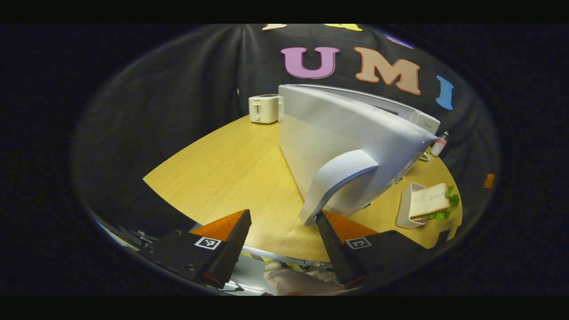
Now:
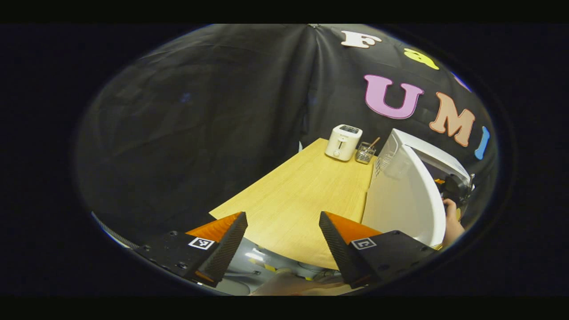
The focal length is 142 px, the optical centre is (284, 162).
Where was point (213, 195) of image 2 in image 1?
hidden
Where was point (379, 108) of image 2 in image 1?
[300, 73]
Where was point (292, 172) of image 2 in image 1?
[211, 142]
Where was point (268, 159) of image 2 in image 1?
hidden
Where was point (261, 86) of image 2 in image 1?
[184, 80]
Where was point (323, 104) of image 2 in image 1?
[250, 83]
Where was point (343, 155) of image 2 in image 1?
[264, 118]
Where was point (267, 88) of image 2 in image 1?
[190, 80]
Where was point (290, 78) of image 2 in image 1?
[213, 68]
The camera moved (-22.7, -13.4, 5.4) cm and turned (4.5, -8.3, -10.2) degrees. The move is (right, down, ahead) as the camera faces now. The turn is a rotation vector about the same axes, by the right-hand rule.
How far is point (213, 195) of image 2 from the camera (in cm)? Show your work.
In image 1: hidden, so can't triangulate
Estimated depth: about 51.5 cm
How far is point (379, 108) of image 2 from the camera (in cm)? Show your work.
In image 1: (300, 73)
Lens distortion: too large to triangulate
Estimated depth: about 56.0 cm
